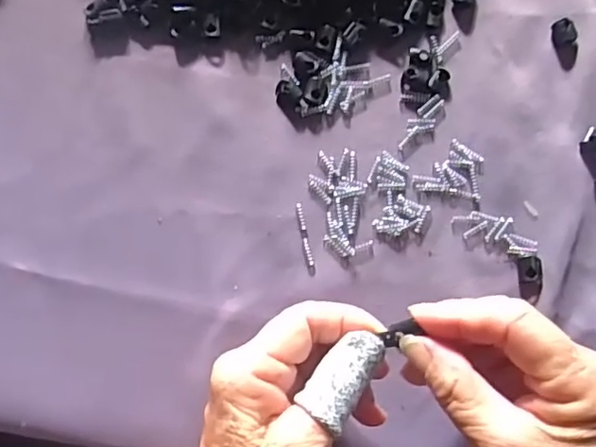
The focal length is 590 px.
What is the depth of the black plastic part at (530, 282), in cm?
32.7
